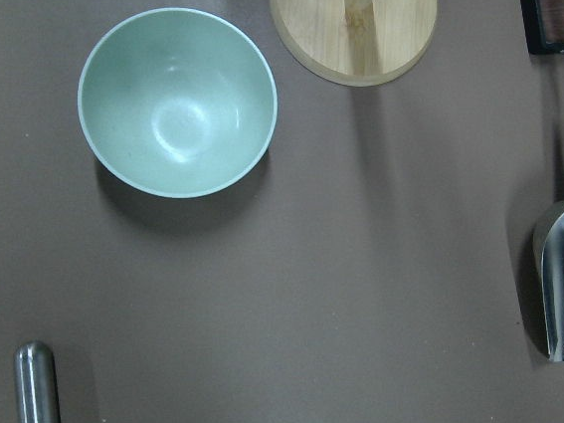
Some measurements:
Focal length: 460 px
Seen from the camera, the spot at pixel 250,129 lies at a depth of 34.6 centimetres.
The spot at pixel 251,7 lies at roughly 38.6 centimetres from the camera.
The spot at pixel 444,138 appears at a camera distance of 40.0 centimetres.
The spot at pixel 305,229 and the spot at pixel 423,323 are 12.7 centimetres apart.
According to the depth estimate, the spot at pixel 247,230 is 37.1 centimetres from the camera.
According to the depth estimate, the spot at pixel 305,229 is 37.7 centimetres from the camera.
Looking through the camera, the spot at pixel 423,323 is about 38.4 centimetres away.
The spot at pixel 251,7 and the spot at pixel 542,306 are 36.1 centimetres apart.
